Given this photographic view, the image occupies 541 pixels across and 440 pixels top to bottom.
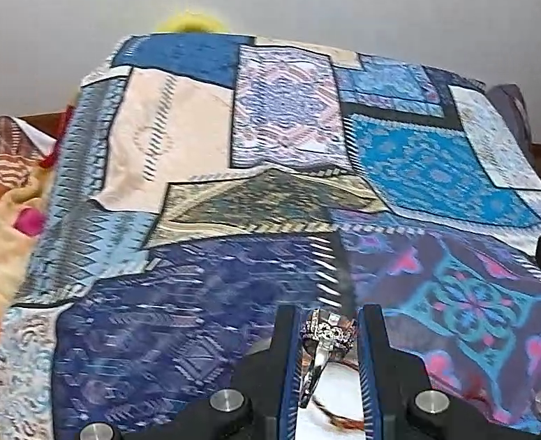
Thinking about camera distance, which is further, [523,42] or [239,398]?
[523,42]

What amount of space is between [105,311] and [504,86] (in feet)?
5.391

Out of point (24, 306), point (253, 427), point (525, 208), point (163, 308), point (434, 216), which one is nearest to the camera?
point (253, 427)

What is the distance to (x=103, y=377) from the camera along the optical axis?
246 mm

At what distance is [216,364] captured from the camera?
25.4cm

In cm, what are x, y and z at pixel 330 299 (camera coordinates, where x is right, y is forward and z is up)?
(4.2, 29.8, -5.7)

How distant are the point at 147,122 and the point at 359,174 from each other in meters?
0.294

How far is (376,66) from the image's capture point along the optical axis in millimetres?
767

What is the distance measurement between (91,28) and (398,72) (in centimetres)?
105.3

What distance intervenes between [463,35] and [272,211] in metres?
1.381

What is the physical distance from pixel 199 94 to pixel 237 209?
0.286 meters

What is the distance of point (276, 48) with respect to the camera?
0.739 meters

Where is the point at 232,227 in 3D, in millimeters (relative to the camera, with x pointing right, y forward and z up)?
(-31, 357, -6)

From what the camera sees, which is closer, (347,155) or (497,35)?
(347,155)

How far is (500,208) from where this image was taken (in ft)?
1.724

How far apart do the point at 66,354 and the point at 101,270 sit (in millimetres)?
82

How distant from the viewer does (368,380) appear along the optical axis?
0.088 meters

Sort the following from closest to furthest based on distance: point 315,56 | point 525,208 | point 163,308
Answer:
point 163,308
point 525,208
point 315,56

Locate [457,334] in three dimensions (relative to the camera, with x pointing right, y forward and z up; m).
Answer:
(0.129, 0.272, -0.081)

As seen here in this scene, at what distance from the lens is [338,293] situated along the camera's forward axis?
0.300m

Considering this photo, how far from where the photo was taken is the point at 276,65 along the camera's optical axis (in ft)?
2.317

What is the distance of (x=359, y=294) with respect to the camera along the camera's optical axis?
0.299 metres

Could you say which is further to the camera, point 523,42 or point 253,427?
point 523,42
